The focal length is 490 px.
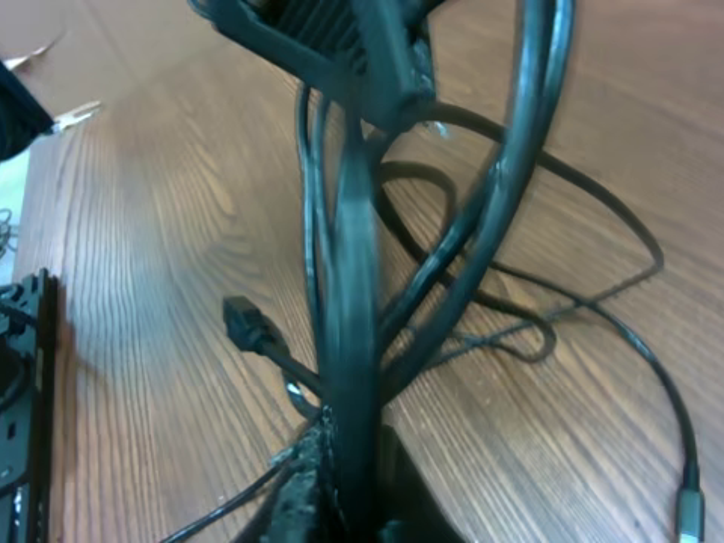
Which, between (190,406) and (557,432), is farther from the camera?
(190,406)

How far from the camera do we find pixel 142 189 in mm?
594

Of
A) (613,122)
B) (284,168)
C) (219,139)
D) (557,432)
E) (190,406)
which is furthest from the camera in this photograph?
(219,139)

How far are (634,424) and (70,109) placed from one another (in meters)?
0.891

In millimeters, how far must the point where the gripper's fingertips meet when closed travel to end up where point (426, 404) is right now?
228

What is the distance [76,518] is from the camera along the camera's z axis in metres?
0.336

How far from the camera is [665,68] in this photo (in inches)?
17.83

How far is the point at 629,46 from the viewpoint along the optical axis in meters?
0.491

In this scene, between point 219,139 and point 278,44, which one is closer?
point 278,44

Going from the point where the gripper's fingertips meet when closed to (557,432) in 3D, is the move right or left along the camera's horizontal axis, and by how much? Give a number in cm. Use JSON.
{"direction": "right", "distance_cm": 11.2}

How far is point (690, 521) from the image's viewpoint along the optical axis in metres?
0.232

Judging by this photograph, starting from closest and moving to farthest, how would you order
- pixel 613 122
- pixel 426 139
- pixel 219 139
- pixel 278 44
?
pixel 278 44 → pixel 613 122 → pixel 426 139 → pixel 219 139

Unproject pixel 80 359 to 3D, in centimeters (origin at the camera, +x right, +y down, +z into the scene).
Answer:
(-25.0, 7.8, 43.4)

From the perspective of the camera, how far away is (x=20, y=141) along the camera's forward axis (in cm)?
299.0

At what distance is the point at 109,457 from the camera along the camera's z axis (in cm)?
35.9

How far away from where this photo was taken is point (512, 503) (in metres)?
0.263

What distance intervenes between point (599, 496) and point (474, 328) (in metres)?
0.125

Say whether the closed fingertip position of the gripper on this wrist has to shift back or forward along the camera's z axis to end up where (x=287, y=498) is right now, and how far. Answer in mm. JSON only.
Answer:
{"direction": "back", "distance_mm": 31}

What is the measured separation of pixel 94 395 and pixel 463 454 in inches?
11.97

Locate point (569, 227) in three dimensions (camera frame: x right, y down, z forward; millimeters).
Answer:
(157, -34, 369)

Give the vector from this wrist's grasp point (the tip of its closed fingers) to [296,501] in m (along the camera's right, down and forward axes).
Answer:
(-0.009, -0.005, -0.032)

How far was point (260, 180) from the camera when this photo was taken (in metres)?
0.532

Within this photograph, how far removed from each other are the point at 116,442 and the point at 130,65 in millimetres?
658

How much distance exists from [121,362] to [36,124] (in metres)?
3.287

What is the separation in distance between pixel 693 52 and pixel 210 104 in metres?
0.581

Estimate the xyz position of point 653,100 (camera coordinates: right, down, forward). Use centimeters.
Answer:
(26.0, -15.3, 43.1)

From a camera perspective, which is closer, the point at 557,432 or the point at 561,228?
the point at 557,432
